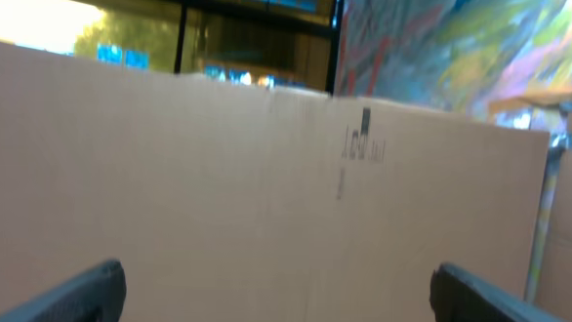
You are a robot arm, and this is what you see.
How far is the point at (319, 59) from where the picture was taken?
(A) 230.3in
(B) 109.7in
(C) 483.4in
B
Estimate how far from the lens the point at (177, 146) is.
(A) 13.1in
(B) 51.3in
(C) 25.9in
C
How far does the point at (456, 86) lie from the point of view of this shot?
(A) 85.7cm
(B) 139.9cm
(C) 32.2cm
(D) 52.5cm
B
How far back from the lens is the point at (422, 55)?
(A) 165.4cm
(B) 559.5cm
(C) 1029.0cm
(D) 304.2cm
A
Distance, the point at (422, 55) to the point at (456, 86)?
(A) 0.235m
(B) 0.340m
B
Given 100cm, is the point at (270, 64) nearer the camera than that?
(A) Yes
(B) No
B
